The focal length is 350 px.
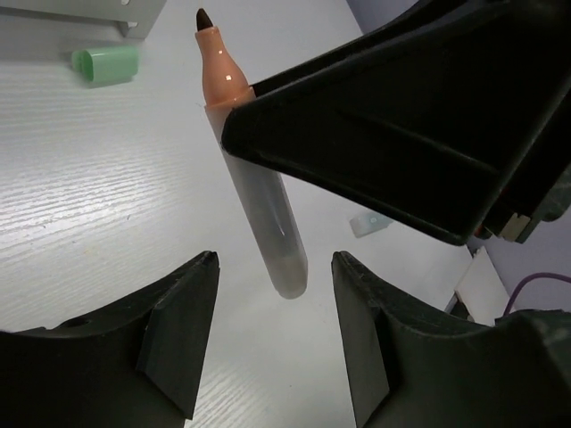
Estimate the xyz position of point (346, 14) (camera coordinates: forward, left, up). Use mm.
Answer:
(608, -103, 359)

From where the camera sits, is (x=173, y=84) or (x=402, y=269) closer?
(x=173, y=84)

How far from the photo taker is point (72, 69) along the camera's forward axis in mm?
250

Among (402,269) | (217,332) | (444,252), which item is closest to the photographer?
(217,332)

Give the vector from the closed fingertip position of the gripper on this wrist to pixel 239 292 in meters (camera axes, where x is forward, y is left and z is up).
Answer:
(0.133, 0.034, -0.043)

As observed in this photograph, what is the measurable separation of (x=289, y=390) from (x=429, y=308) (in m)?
0.235

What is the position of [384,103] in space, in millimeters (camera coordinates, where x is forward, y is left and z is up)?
(93, -26, 31)

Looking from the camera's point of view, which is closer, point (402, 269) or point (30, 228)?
point (30, 228)

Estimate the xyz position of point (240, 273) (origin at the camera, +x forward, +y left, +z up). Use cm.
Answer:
(28.9, 3.9, -4.5)

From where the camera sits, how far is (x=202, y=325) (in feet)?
0.411

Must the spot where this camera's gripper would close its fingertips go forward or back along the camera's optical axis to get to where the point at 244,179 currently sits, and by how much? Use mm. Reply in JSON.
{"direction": "back", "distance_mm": 42}

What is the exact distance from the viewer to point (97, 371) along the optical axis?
60mm

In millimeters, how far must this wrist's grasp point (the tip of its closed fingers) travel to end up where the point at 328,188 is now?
54

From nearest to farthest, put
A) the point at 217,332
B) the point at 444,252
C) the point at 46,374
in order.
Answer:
1. the point at 46,374
2. the point at 217,332
3. the point at 444,252

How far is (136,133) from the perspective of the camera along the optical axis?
267 millimetres

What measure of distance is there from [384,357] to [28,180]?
231mm

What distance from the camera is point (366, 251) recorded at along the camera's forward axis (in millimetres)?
418

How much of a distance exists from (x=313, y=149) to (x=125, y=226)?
0.185m

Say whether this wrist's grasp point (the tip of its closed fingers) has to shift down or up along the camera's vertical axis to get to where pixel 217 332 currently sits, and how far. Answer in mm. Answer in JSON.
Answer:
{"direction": "down", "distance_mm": 68}

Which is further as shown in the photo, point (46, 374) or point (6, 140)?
point (6, 140)

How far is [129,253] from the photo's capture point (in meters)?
0.235

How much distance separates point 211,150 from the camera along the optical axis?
0.311 meters

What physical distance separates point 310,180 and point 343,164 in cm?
1.1

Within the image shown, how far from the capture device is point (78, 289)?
208 mm

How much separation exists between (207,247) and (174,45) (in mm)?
194

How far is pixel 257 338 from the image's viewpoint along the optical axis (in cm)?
28.0

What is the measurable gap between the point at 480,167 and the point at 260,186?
0.062 m
